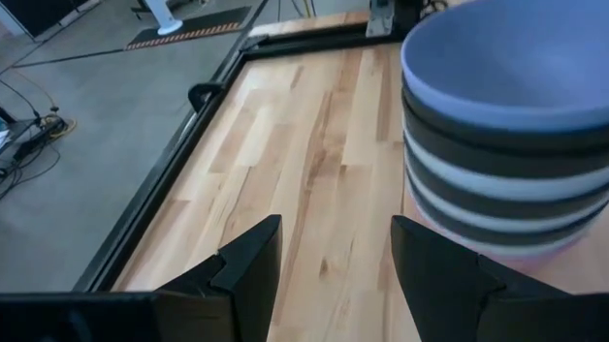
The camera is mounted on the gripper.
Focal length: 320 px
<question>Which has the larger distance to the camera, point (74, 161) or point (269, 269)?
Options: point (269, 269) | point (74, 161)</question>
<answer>point (74, 161)</answer>
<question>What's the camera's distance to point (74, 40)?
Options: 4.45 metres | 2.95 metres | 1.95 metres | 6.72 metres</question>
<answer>4.45 metres</answer>
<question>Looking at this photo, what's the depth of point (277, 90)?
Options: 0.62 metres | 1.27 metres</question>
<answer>0.62 metres</answer>
